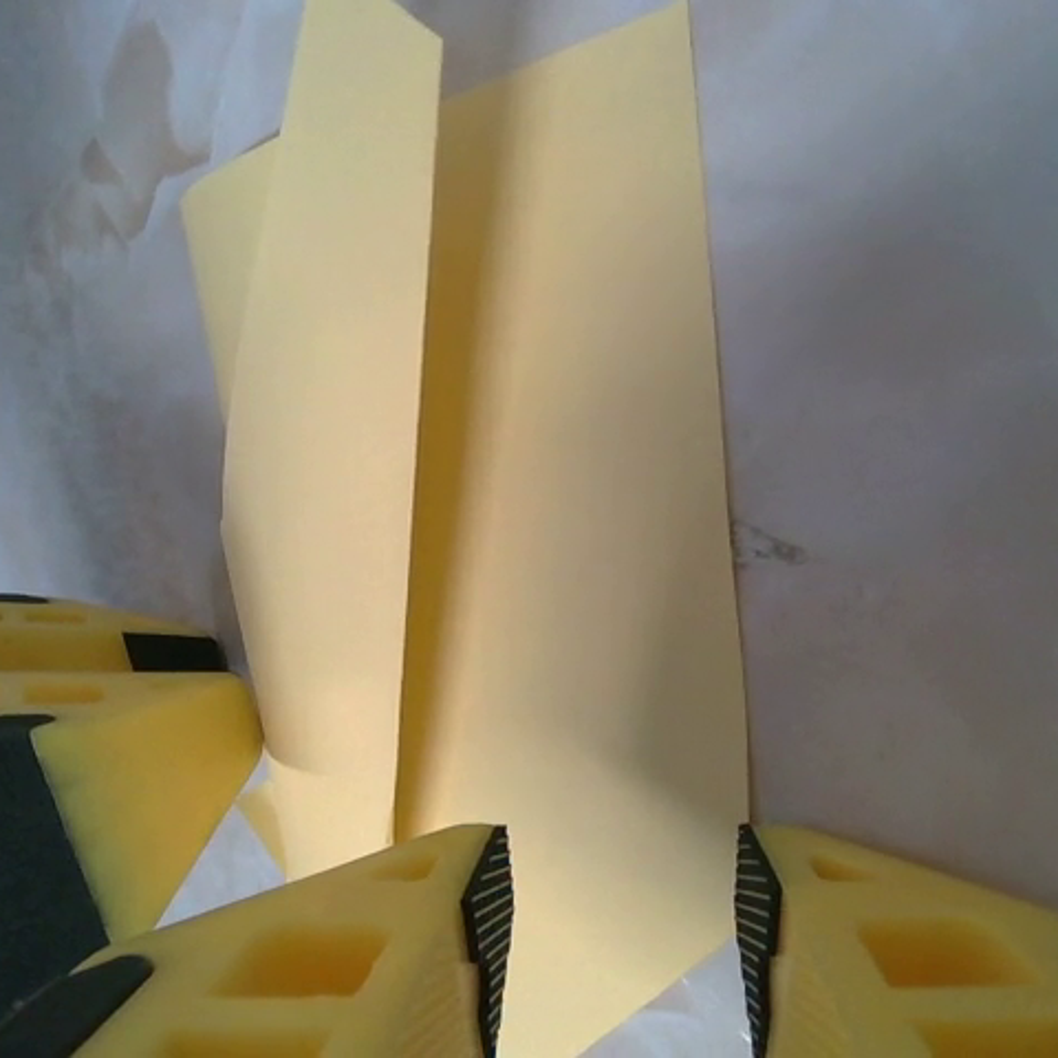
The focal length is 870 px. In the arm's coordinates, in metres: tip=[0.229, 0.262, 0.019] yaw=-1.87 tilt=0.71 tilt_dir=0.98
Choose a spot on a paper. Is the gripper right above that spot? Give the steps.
Paper: at (571, 662)
Where the gripper would land: (678, 825)
Gap right in the image: about -0.016 m
Gap up in the image: about 0.017 m
Image right, in the arm's axes = (cos(yaw), sin(yaw)) = (cos(-1.87), sin(-1.87)) = (-0.295, -0.956)
Image up, in the arm's axes = (-sin(yaw), cos(yaw)) = (0.956, -0.295)
Move = gap right * image right + gap up * image up = -0.016 * (-0.295, -0.956) + 0.017 * (0.956, -0.295) = (0.021, 0.010) m
New position = tip + move = (0.229, 0.262) + (0.021, 0.010) = (0.250, 0.272) m
Length of the move = sqrt(0.021^2 + 0.010^2) = 0.023 m
Lined up (within 0.02 m)? 0.023 >= 0.02, so no
